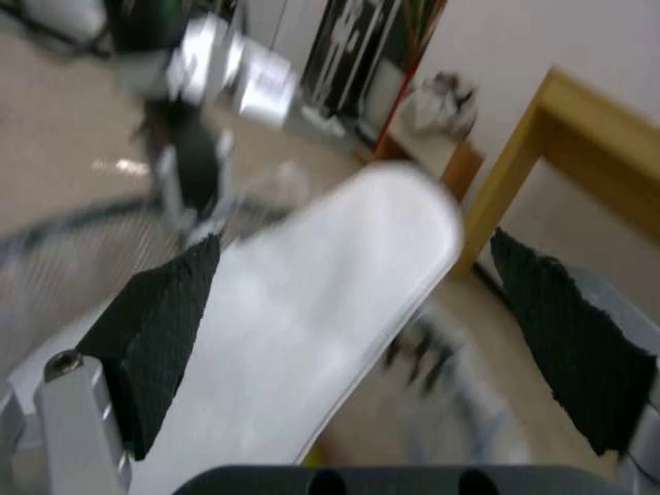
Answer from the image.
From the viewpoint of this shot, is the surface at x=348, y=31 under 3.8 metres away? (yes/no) Yes.
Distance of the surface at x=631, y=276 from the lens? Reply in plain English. From the lens, the surface at x=631, y=276 is about 1.50 metres away.
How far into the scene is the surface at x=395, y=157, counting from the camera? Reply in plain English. Relative to the camera, the surface at x=395, y=157 sits at a depth of 1.84 metres.
